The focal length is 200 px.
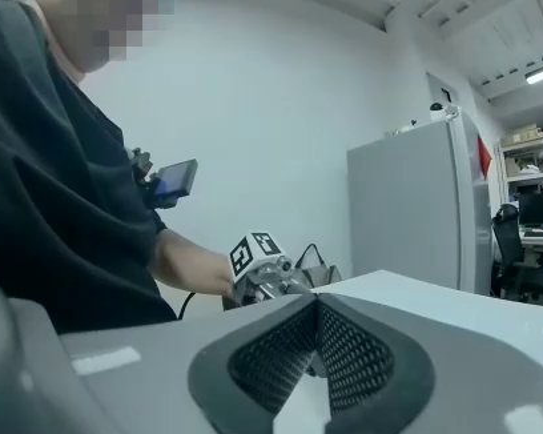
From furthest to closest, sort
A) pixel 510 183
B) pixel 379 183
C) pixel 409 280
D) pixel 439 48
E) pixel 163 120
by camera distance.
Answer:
pixel 510 183 > pixel 439 48 > pixel 163 120 > pixel 379 183 > pixel 409 280

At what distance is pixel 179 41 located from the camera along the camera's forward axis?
2.824 feet

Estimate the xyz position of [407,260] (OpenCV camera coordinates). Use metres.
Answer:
(0.508, 0.179, 0.648)

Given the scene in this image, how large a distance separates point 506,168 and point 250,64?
314.3 cm

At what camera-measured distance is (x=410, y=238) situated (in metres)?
0.633

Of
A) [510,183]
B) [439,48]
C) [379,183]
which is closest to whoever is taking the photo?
[379,183]

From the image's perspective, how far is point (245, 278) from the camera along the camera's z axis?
0.318m

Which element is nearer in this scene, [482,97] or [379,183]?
[379,183]

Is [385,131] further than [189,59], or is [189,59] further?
[385,131]

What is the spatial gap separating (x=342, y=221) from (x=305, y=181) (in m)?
0.303

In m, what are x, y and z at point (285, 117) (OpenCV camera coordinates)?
(0.057, -0.518, 0.987)

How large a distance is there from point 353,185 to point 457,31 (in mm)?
1896

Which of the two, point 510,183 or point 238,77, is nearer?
point 238,77

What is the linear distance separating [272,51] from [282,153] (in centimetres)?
63.9

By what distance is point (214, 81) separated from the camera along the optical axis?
912 mm

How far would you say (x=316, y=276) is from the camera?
881 mm

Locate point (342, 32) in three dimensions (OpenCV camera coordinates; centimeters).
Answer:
(44.2, -134.2, 105.6)

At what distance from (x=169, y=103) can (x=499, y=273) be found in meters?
2.680

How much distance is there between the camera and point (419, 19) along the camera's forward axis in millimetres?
955

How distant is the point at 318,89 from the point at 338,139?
1.065 feet

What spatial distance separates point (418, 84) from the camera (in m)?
0.968

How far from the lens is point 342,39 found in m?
1.056

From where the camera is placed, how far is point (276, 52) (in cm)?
96.8
